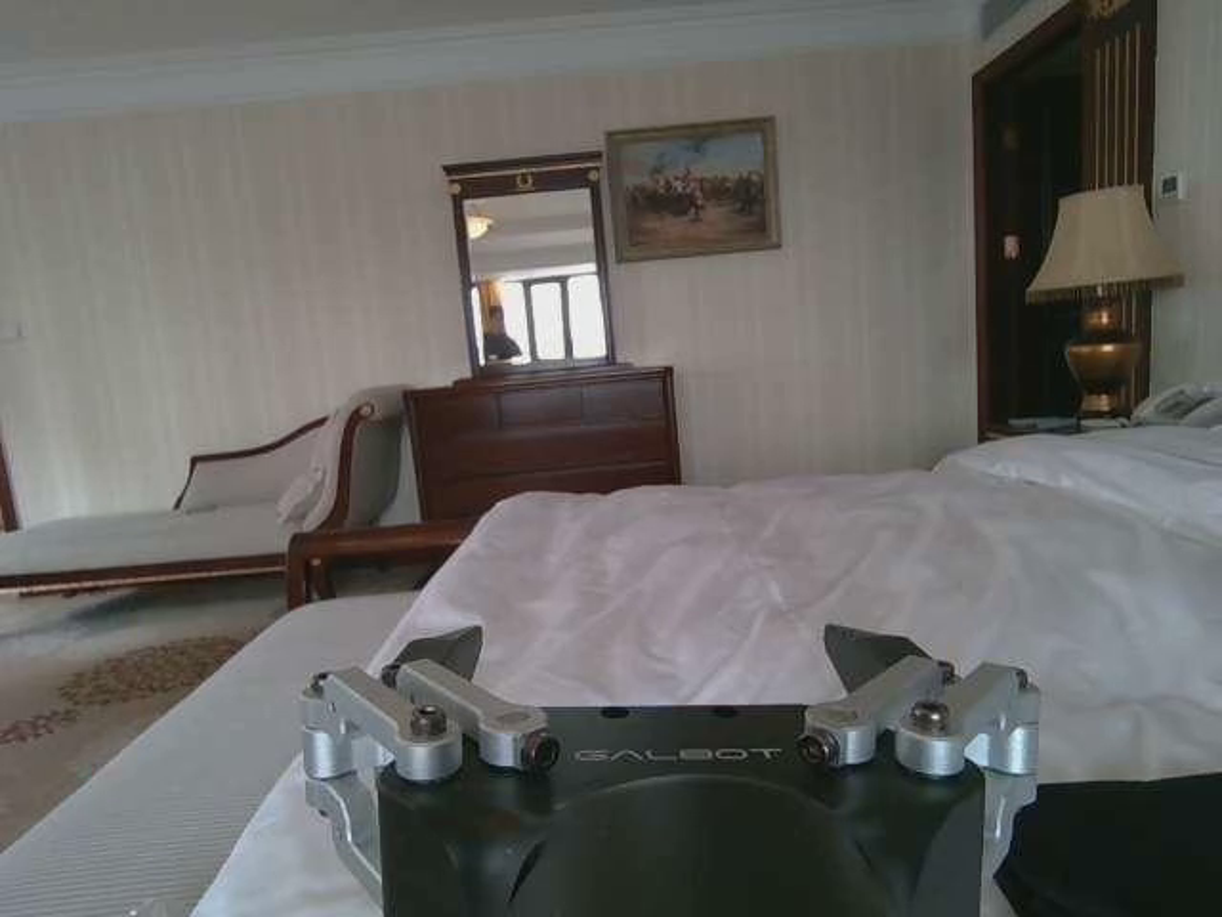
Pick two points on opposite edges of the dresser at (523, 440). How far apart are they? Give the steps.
True size: about 113.7 cm
Endpoints: (415, 455), (674, 420)
Apparent size = sqrt((674 - 415)^2 + (455 - 420)^2) = 261 px
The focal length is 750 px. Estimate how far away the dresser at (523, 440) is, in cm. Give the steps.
Depth = focal length * true size / apparent size = 750 * 113.7 / 261 = 326.7 cm
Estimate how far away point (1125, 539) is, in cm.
102.4
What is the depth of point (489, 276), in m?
3.599
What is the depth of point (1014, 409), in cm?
364.2
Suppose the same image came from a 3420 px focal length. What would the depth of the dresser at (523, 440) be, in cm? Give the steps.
Depth = focal length * true size / apparent size = 3420 * 113.7 / 261 = 1489.9 cm
